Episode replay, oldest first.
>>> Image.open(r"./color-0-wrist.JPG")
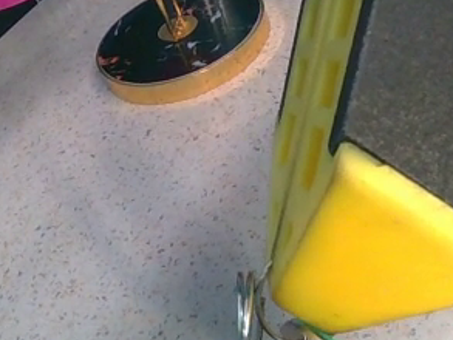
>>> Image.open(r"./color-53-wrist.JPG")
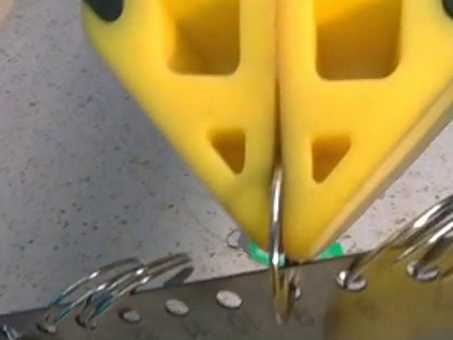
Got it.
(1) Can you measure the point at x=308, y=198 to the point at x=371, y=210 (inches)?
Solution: about 9.3 in
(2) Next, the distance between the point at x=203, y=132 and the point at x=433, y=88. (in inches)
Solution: about 1.1 in
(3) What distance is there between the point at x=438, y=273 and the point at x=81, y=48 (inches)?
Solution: about 15.0 in
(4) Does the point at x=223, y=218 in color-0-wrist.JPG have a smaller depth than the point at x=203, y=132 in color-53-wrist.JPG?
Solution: no
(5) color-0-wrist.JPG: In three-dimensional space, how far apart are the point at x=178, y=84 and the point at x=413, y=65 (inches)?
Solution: about 16.1 in
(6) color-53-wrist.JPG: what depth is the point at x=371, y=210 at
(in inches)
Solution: about 11.9 in
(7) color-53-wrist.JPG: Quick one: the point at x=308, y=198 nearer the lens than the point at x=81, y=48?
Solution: yes
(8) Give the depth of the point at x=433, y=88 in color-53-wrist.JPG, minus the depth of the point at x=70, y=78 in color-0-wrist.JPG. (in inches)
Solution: -19.5 in
